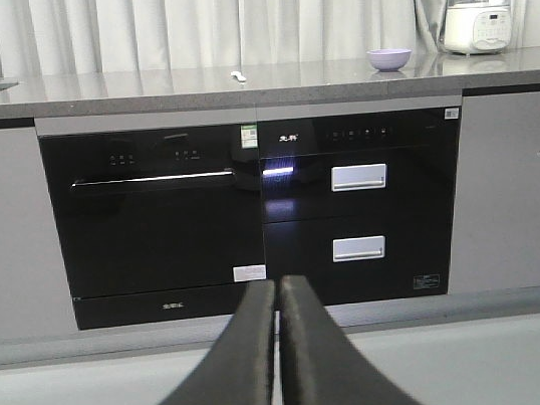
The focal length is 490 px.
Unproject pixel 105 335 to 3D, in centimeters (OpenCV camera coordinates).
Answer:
(-50.1, 40.4, 155.7)

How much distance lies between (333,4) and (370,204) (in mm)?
818

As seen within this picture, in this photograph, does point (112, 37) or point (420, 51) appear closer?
point (112, 37)

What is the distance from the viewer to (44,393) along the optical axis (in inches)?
56.57

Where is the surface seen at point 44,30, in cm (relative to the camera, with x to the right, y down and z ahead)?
(-81.6, -62.3, 181.5)

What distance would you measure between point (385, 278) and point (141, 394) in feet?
2.66

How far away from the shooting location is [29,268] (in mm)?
1442

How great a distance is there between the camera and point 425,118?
55.49 inches

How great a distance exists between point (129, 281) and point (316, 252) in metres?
0.57

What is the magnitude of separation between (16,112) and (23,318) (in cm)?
61.7

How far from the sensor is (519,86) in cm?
142.2

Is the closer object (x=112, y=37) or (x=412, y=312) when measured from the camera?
(x=412, y=312)

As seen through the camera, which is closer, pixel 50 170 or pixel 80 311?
pixel 50 170

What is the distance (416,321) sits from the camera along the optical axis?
1702 millimetres

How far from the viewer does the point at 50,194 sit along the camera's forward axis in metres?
1.36

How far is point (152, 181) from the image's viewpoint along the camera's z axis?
4.567ft

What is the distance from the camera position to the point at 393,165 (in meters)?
1.46

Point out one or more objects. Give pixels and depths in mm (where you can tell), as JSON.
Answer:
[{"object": "small pale spoon", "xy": [237, 75]}, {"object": "lavender bowl", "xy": [387, 58], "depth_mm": 1553}]
